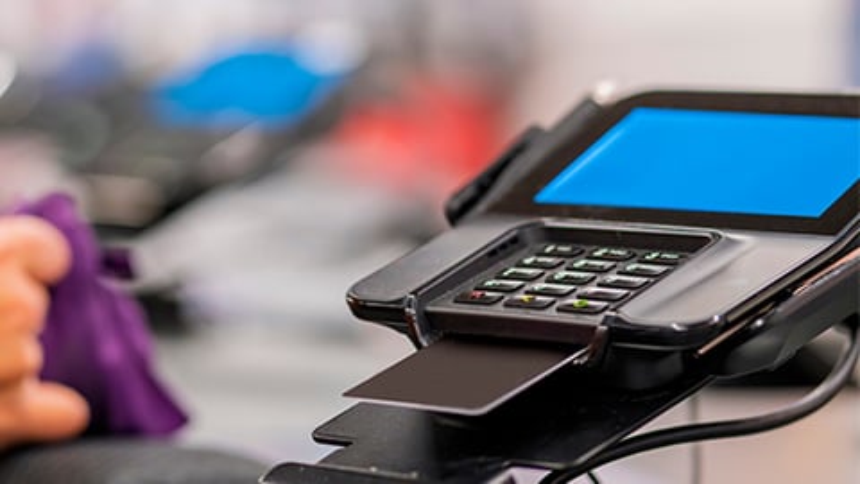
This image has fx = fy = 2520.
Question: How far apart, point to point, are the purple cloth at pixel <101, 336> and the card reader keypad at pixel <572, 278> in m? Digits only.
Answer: 0.341

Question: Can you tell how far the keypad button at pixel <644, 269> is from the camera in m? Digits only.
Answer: 0.793

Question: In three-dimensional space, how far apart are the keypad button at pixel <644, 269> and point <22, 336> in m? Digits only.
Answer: 0.317

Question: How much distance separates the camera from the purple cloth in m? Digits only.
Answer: 1.080

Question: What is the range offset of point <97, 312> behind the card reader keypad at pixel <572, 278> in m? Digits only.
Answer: 0.282

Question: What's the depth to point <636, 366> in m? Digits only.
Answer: 0.780

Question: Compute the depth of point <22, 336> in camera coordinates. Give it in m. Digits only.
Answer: 1.009

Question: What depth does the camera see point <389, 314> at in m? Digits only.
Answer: 0.800

